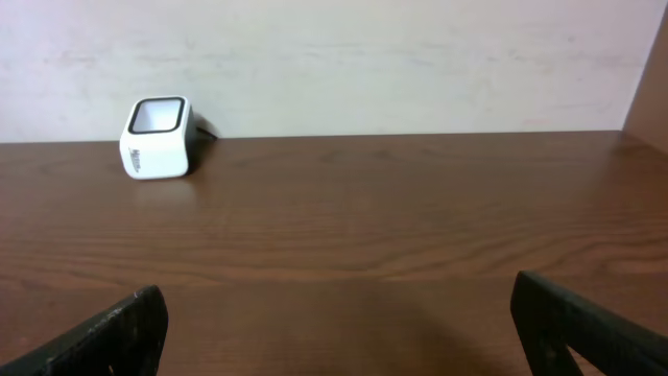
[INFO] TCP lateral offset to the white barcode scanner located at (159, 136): left by 0.238 metres
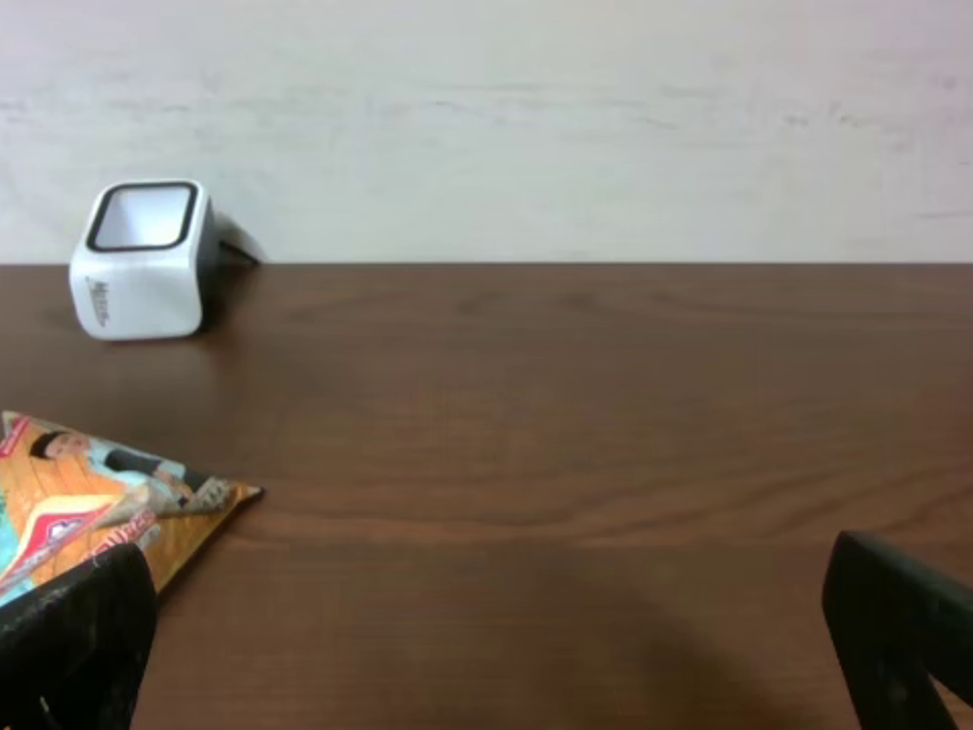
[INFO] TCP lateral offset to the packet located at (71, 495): left by 0.178 metres
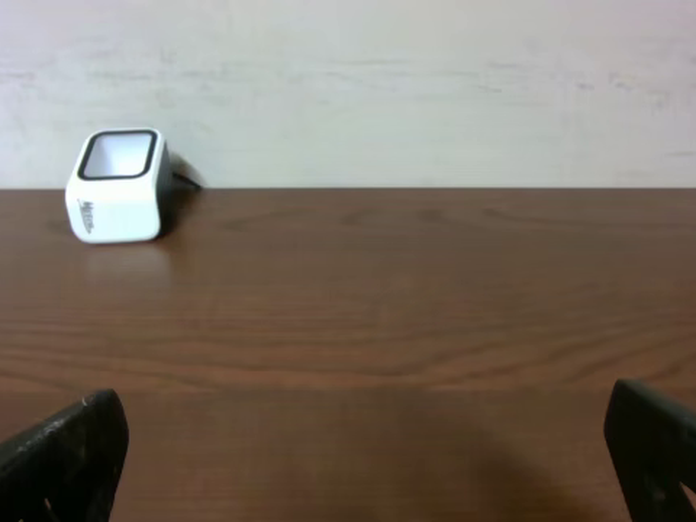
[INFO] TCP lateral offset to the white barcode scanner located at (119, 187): left by 0.237 metres
